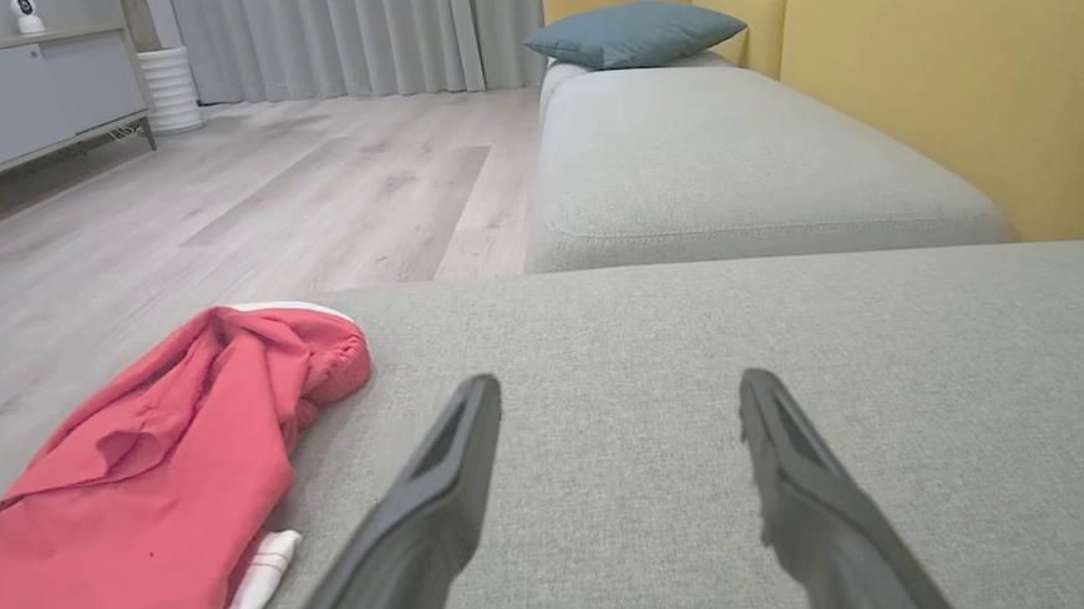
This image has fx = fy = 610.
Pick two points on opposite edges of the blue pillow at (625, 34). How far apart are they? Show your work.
Physical span ≈ 65.2 cm
Endpoints: (526, 41), (746, 26)
Apparent span = √((746 - 526)² + (41 - 26)²) = 221 px
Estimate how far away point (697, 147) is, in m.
0.814
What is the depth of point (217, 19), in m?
3.315
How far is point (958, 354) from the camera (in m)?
0.344
